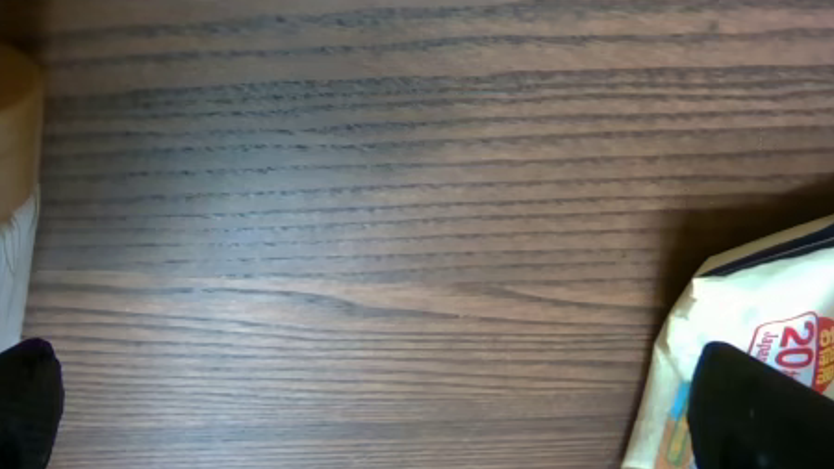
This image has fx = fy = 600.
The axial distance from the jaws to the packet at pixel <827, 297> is 101 mm.
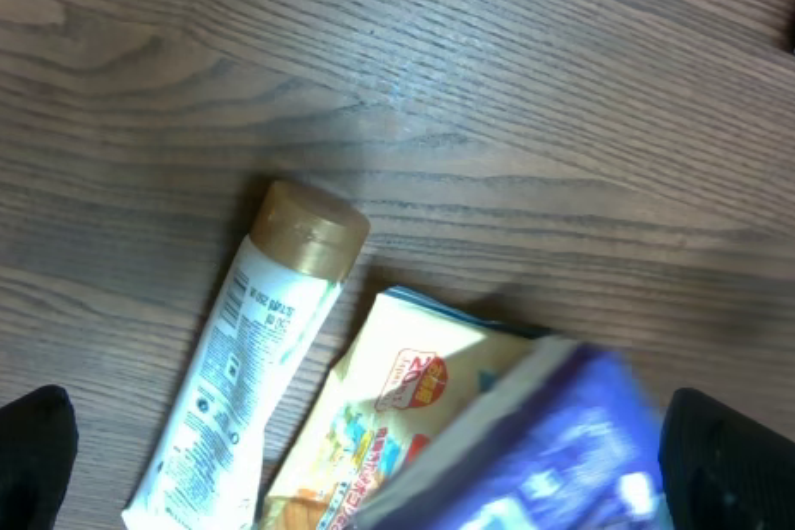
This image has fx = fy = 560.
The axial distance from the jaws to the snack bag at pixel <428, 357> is 152 mm.
